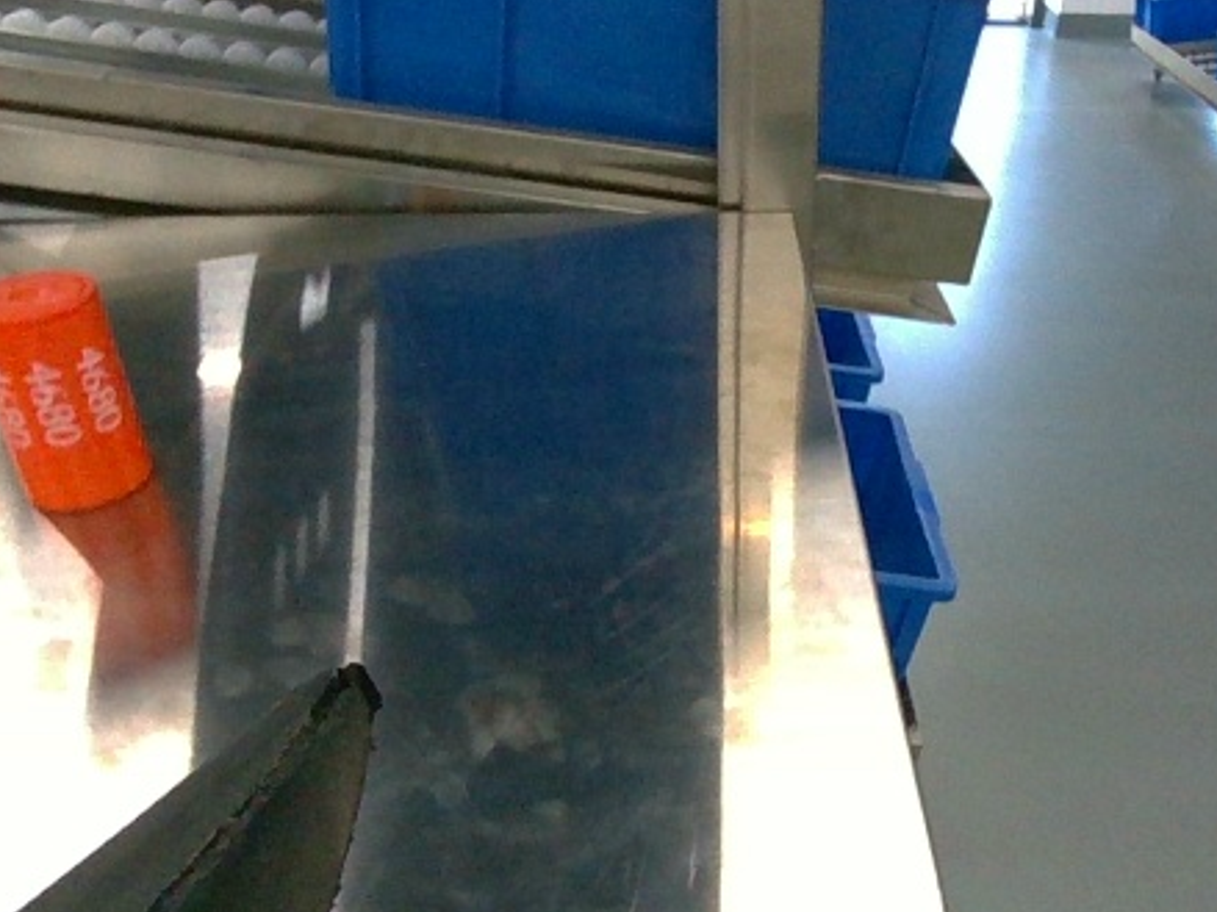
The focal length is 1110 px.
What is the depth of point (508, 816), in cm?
30.8
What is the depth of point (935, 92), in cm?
79.2
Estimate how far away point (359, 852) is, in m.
0.298
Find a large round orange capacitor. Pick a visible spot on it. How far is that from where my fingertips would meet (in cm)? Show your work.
Where the fingertips would meet: at (809, 698), depth ≈ 10.1 cm
Large round orange capacitor: at (37, 328), depth ≈ 40.0 cm
Ahead = object depth - fingertip depth = 40.0 - 10.1 = 29.9 cm
Right of the fingertips ≈ -25.4 cm
Down from the fingertips ≈ -6.6 cm
Total distance = √(ahead² + right² + down²) = √(29.9² + (-25.4)² + (-6.6)²) = 39.8 cm
